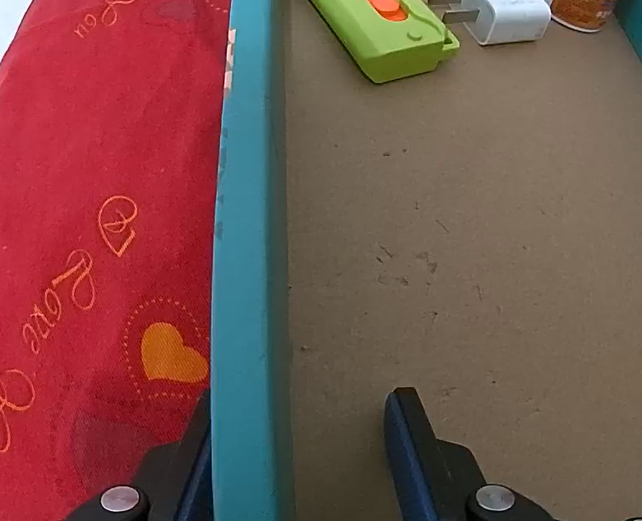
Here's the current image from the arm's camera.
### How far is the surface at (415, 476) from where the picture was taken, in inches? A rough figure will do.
roughly 3 inches

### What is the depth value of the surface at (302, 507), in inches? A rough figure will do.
roughly 5 inches

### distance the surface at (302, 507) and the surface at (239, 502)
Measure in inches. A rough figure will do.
roughly 2 inches

